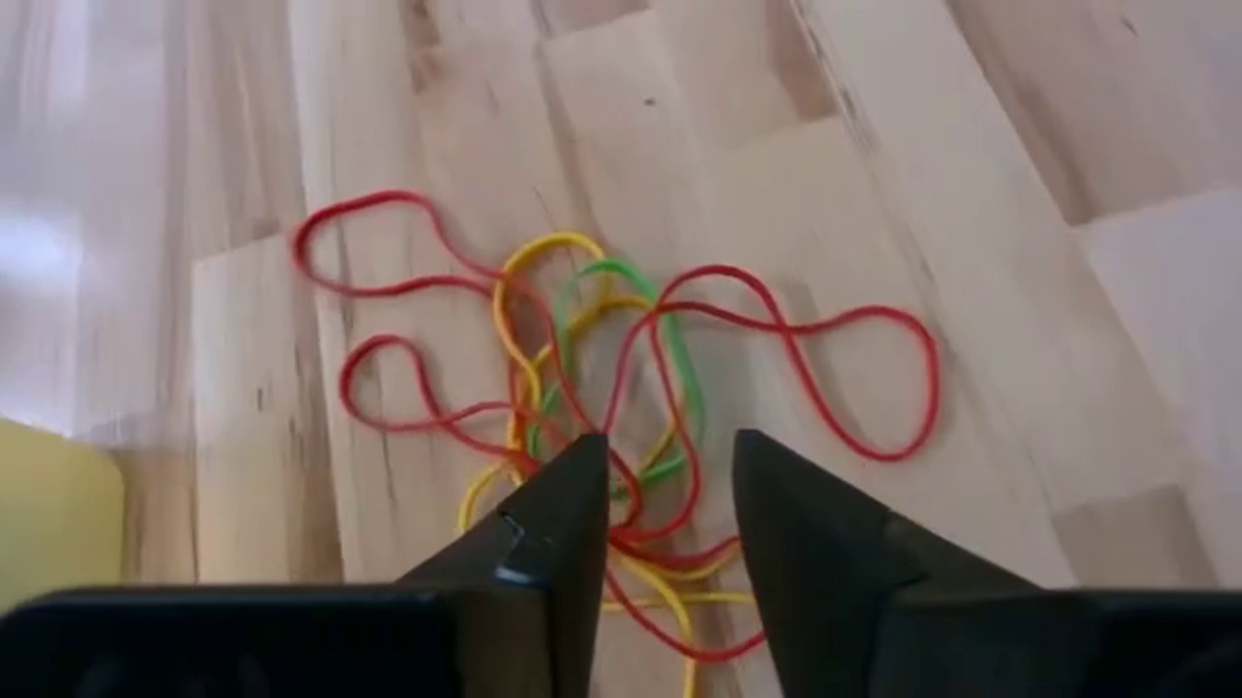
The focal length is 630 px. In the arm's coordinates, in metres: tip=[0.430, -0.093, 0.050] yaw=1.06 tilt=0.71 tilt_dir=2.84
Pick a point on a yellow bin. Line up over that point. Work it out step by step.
Yellow bin: at (63, 487)
Where the gripper would land: (703, 501)
Gap right in the image ≈ -0.171 m
Gap up in the image ≈ 0.003 m
Image right, in the arm's axes = (cos(yaw), sin(yaw)) = (cos(1.06), sin(1.06)) = (0.489, 0.872)
Image up, in the arm's axes = (-sin(yaw), cos(yaw)) = (-0.872, 0.489)
Move = gap right · image right + gap up · image up = -0.171 · (0.489, 0.872) + 0.003 · (-0.872, 0.489) = (-0.086, -0.148) m
Goal = tip + move = (0.430, -0.093) + (-0.086, -0.148) = (0.344, -0.241) m
Length of the move = √((-0.086)² + (-0.148)²) = 0.171 m
Lined up already (within 0.02 m)? 0.171 ≥ 0.02, so no
